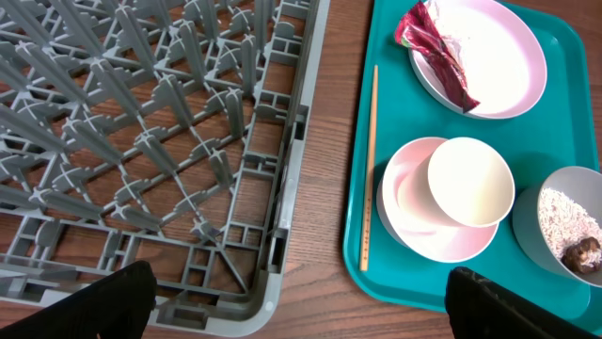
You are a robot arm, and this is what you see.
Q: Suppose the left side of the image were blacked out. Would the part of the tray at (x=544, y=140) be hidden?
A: No
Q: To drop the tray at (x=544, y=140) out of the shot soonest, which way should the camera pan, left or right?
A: Left
